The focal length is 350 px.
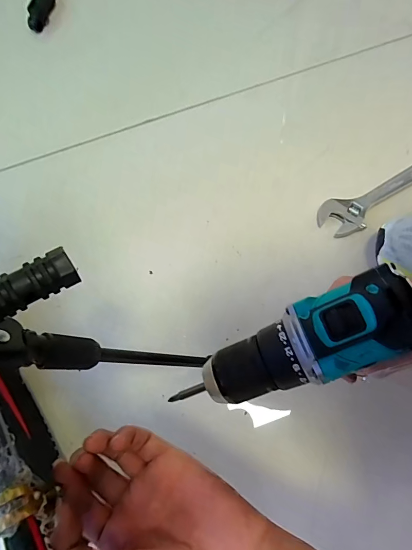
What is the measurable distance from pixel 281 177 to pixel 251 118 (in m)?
0.10

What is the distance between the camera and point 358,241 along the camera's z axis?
468mm

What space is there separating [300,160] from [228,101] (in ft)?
0.46

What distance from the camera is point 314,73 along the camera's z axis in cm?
54.7

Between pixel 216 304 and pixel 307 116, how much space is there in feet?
1.03

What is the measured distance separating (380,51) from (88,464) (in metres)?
0.67

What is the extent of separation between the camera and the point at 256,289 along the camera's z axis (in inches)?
17.93

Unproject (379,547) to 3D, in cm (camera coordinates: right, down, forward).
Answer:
(18.9, 29.5, 35.4)

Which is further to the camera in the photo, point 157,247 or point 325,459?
point 157,247

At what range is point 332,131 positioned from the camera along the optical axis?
53.0cm

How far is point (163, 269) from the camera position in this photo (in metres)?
0.47

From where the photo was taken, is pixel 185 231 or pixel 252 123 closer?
pixel 185 231

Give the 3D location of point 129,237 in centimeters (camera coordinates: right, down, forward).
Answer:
(-10.4, -5.0, 49.1)

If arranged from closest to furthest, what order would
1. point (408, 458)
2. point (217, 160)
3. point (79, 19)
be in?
point (408, 458) → point (217, 160) → point (79, 19)

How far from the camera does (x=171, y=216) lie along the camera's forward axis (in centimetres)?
48.7

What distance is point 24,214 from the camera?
512 mm

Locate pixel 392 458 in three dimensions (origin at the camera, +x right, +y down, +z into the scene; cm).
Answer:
(22.4, 21.9, 39.9)

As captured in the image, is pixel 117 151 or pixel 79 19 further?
pixel 79 19

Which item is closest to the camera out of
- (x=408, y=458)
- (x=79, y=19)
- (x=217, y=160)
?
(x=408, y=458)

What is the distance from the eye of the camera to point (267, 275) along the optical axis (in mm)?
464

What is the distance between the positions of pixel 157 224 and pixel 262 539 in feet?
1.27

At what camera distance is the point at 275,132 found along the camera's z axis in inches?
20.80

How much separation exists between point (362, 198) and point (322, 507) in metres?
0.38
